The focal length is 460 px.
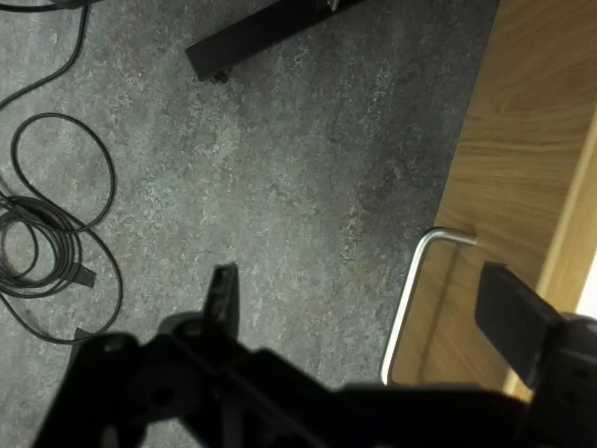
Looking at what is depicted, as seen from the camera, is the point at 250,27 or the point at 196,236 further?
the point at 196,236

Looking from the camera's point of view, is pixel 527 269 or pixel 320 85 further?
pixel 320 85

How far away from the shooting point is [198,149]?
40.11 inches

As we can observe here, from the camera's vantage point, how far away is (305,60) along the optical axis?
992 mm

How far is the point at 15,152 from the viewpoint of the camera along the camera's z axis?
1016 millimetres

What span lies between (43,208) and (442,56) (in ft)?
3.14

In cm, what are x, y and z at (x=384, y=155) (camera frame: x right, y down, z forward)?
(18.9, -15.2, 102.4)

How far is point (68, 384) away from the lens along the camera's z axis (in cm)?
9.2

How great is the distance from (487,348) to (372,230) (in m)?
0.83

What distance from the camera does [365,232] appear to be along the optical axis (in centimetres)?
104.9

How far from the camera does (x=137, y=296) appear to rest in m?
1.07

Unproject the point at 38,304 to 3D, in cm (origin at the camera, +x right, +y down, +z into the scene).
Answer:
(-63.3, 19.7, 107.3)

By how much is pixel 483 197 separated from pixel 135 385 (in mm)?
222

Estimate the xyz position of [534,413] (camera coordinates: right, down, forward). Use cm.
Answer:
(4.0, 3.2, 8.1)

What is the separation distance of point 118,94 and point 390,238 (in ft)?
2.27

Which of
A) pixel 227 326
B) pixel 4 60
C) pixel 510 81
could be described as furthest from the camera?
pixel 4 60

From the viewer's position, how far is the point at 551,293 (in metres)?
0.20

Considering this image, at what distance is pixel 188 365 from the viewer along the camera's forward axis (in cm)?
10.6

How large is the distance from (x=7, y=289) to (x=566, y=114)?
1.20 m

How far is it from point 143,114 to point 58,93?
0.655 ft

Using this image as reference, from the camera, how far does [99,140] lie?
1015mm

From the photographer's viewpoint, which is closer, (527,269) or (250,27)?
(527,269)

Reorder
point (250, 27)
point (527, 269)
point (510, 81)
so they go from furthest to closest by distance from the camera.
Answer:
point (250, 27)
point (510, 81)
point (527, 269)
